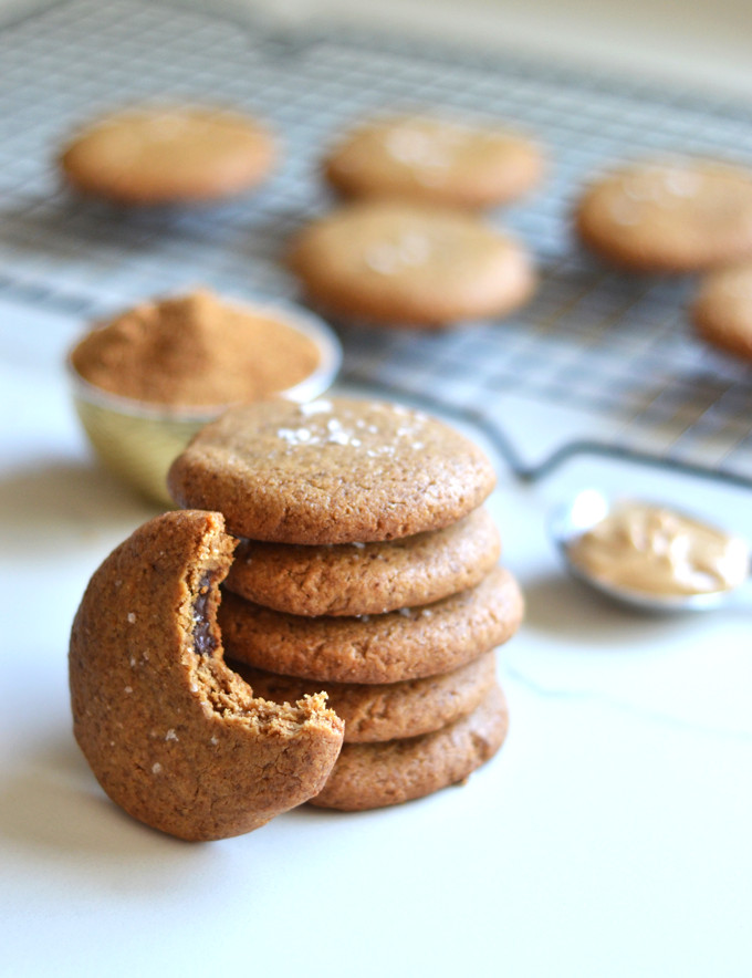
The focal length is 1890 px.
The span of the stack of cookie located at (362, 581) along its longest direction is 3 inches.
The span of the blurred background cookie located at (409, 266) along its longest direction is 3 inches.
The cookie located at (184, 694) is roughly 2 inches across.
